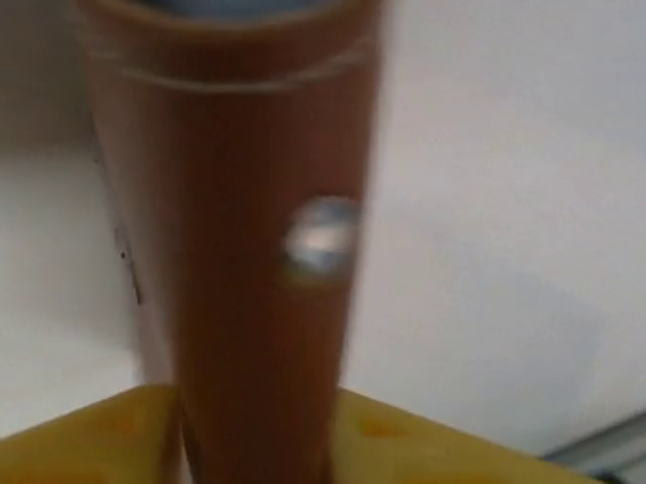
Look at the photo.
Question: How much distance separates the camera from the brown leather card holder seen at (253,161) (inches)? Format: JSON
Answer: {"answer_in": 2.2}

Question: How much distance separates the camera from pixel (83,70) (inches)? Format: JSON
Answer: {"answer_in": 4.6}

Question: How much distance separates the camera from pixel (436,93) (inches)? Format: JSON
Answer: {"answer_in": 6.8}

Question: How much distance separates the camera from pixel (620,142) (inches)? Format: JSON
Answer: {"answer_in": 9.2}

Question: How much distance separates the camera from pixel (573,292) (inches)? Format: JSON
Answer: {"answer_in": 10.3}

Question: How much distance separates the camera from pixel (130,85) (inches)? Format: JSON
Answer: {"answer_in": 2.2}

